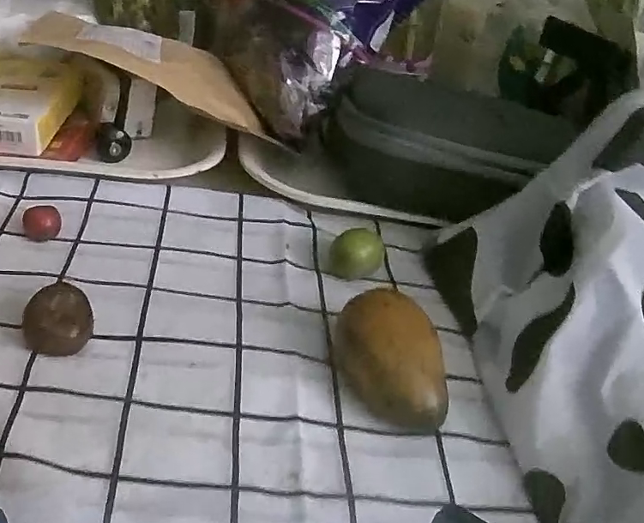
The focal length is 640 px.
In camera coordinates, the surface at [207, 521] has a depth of 8 inches.
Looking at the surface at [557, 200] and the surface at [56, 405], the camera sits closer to the surface at [56, 405].
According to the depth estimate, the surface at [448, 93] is 18 inches from the camera.
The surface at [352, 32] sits 17 inches from the camera.
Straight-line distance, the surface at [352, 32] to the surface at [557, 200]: 7 inches.
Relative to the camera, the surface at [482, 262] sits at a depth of 15 inches.
